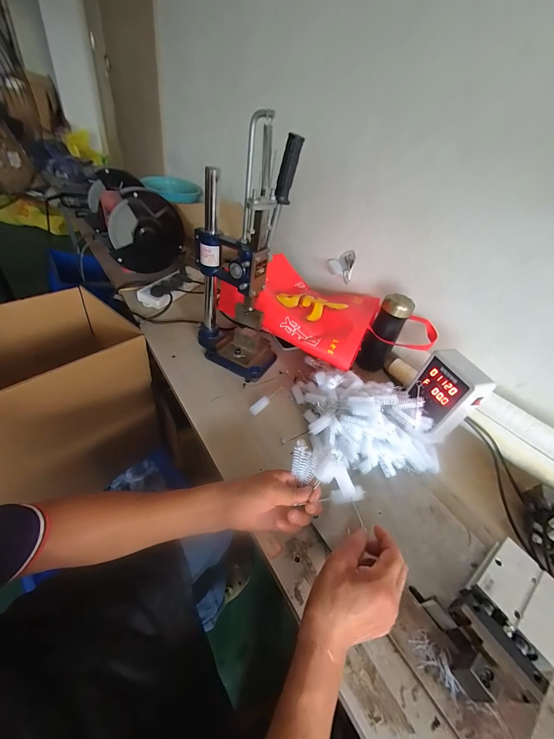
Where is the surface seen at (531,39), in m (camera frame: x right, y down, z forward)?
(0.443, -0.574, 0.494)

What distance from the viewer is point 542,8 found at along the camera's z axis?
47.3 centimetres

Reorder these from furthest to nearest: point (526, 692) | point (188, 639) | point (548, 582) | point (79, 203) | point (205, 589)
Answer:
1. point (79, 203)
2. point (205, 589)
3. point (188, 639)
4. point (548, 582)
5. point (526, 692)

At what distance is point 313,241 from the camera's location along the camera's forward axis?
929 mm

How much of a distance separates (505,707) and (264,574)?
30.06 inches

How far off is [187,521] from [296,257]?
858mm

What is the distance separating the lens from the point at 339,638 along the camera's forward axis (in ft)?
0.933

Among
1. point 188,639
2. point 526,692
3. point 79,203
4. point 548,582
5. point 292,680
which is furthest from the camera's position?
point 79,203

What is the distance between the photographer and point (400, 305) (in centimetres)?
65.4

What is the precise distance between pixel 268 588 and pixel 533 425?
0.899 meters

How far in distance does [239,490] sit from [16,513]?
259 mm

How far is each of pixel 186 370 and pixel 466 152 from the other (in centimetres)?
82.2

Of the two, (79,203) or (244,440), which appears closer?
(244,440)

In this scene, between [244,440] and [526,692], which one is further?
[244,440]

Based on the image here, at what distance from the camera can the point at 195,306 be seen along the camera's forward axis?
2.844 ft

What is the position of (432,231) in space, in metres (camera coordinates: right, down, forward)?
(0.467, -0.414, 0.850)

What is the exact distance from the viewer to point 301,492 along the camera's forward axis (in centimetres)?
40.2

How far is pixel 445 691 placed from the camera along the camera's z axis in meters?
0.327

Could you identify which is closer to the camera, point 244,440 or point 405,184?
point 244,440

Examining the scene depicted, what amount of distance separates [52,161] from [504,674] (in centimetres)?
233.3

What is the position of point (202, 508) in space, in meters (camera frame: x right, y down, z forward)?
(-0.105, 0.195, 0.399)

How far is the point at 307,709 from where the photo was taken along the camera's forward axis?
24.8 centimetres

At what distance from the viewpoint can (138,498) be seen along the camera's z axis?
38.8cm
